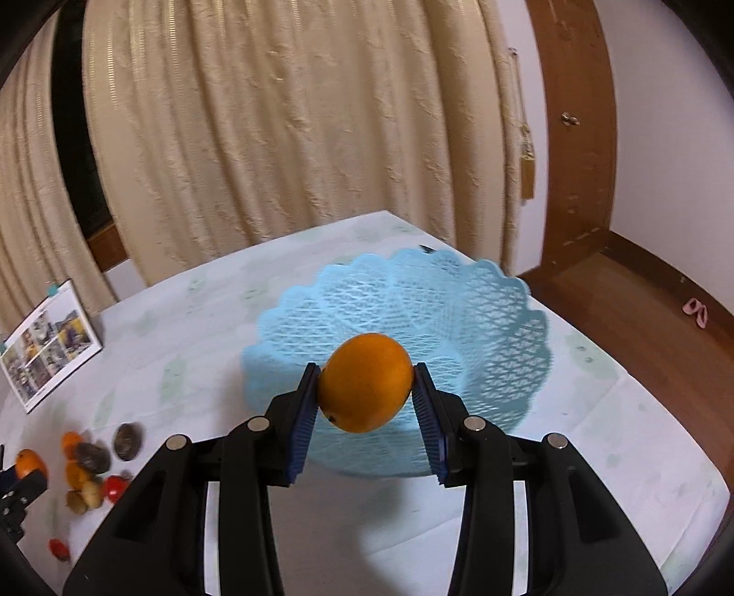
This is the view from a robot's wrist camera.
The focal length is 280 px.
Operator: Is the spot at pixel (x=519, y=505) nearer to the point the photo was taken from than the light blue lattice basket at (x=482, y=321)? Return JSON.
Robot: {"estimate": true}
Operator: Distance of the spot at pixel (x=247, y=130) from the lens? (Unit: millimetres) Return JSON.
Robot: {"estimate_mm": 571}
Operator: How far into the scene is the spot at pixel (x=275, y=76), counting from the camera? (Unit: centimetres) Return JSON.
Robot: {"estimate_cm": 46.8}
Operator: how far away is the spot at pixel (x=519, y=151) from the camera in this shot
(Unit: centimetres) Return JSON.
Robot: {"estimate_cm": 70.7}
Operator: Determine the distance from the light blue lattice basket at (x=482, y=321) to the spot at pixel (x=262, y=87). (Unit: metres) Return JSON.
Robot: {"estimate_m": 0.699}
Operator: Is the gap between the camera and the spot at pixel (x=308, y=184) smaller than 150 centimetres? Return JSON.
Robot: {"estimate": true}
